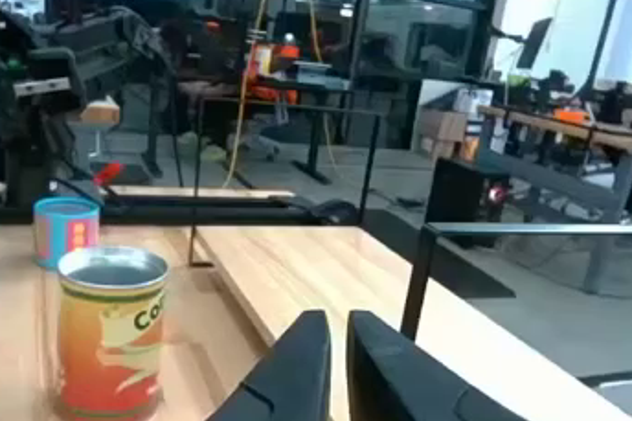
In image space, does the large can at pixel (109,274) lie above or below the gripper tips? above
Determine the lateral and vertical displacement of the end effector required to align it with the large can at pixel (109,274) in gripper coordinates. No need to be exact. 12 centimetres left, 9 centimetres down
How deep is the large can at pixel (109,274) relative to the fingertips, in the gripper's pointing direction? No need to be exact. about 24 centimetres
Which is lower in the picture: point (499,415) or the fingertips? point (499,415)
